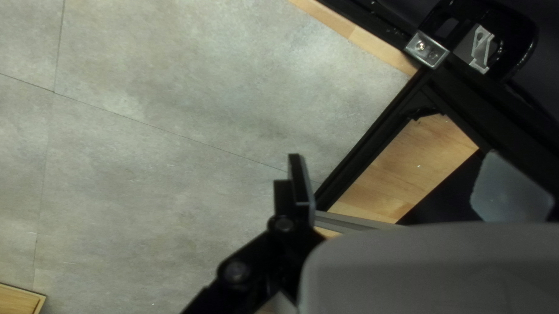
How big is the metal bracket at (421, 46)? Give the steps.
True span: about 3.6 cm
Edges: (410, 39), (442, 61)
Span in pixels = sqrt((442 - 410)^2 + (61 - 39)^2) = 39 px
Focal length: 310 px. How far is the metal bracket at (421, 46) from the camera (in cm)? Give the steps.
Depth = focal length * true span / span in pixels = 310 * 3.6 / 39 = 28.6 cm
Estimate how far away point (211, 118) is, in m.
0.327
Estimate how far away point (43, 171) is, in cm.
35.0
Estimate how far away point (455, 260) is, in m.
0.073
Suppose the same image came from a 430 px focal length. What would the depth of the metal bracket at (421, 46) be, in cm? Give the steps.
Depth = focal length * true span / span in pixels = 430 * 3.6 / 39 = 39.7 cm
